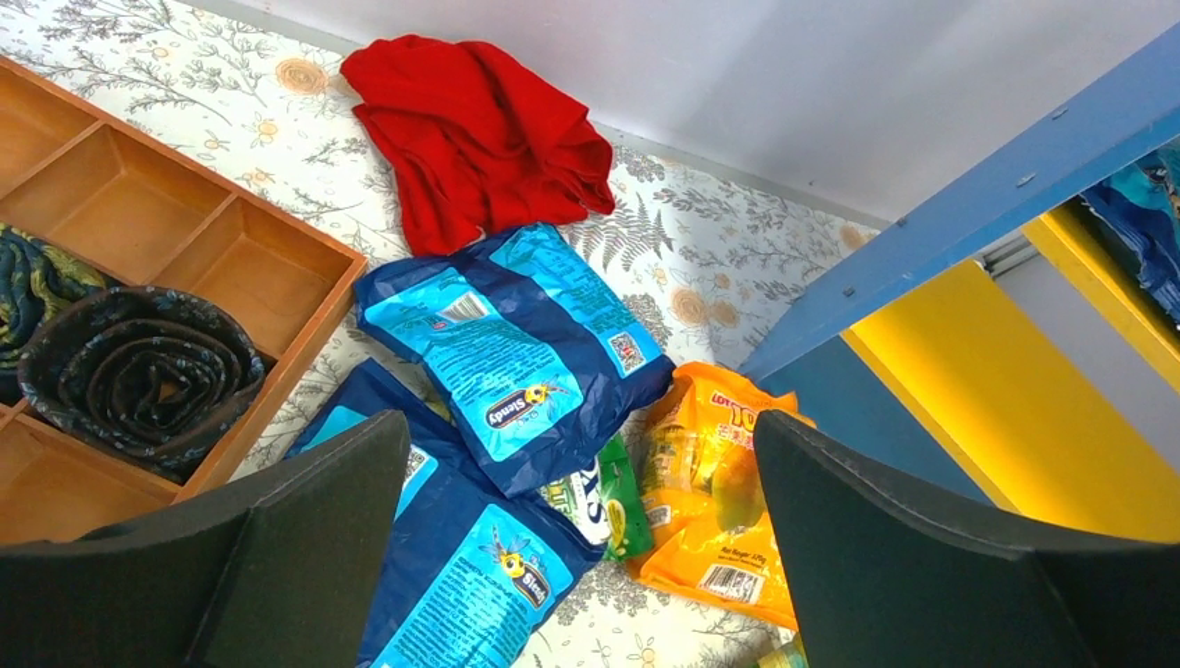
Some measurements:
### Horizontal direction for moving the red cloth @ (x=489, y=142) to the orange candy bag @ (x=714, y=564)? (left/right)
right

### Against the floral table cover @ (x=706, y=249), is the red cloth @ (x=489, y=142) down or up in the picture?
up

### Is the 9 cm finger gap too small to fit the red cloth @ (x=489, y=142)?
yes

### I need the red cloth @ (x=489, y=142) at the floral table cover @ (x=706, y=249). Do I move it left or right in the picture?
right

